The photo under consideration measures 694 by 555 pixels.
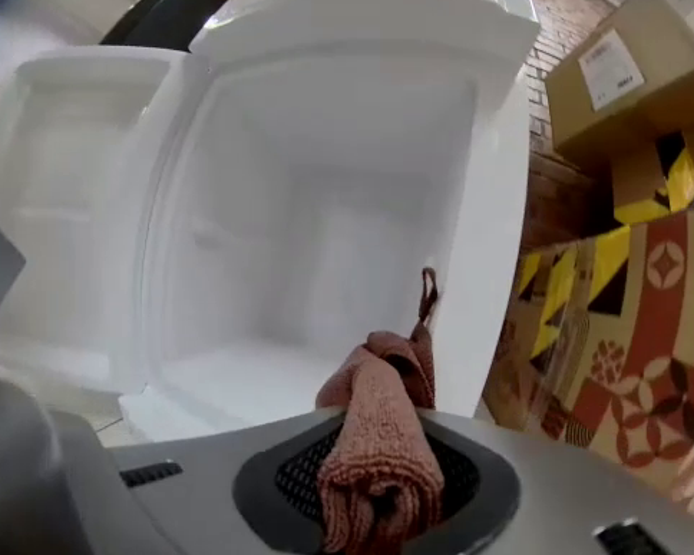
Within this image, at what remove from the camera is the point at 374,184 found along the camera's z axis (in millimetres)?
285

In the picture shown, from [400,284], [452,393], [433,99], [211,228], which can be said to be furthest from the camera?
[400,284]

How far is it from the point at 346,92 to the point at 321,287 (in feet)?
0.751

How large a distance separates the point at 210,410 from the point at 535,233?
0.649 m

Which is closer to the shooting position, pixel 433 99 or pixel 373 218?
pixel 433 99

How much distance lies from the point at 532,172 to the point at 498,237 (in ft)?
1.737

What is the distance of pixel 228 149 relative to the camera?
0.665 ft

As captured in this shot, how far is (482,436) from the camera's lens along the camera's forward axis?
0.058 meters

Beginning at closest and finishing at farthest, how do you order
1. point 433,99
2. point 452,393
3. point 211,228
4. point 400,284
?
point 452,393, point 433,99, point 211,228, point 400,284

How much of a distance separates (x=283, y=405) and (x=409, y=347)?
0.137 m

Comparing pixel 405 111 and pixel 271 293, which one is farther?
pixel 271 293

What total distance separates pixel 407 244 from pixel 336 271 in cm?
10.4

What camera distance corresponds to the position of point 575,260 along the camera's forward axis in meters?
0.172

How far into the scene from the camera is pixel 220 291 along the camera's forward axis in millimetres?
238

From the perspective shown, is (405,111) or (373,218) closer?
(405,111)

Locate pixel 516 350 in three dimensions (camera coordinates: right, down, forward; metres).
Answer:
(0.276, 0.120, 0.277)

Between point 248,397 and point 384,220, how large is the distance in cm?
25.6

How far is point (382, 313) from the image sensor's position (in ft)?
0.928

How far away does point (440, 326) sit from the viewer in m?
0.108

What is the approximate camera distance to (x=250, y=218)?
260mm

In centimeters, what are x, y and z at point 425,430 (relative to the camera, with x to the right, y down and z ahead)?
(2.9, 6.0, 6.9)

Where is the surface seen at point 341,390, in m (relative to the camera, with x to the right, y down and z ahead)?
(-0.004, 0.056, 0.100)

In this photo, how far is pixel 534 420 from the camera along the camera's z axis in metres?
0.173
